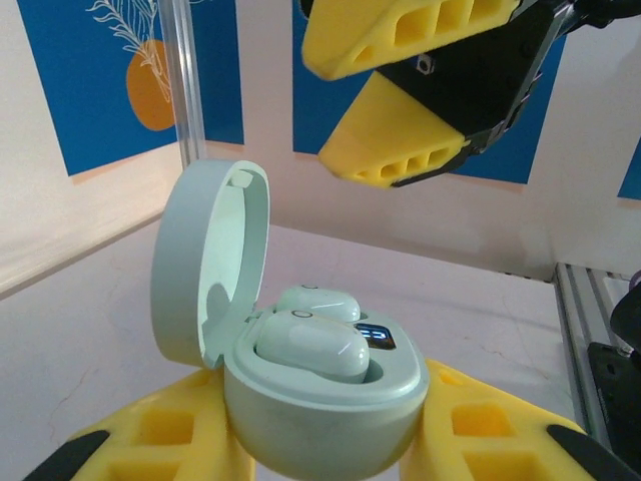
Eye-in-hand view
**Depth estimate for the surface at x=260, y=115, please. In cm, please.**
76.5 cm

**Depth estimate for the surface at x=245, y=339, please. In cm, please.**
7.7 cm

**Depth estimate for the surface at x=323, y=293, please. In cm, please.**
9.9 cm

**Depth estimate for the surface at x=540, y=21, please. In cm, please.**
13.8 cm

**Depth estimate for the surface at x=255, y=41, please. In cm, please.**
70.6 cm

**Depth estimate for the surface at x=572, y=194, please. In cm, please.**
60.7 cm

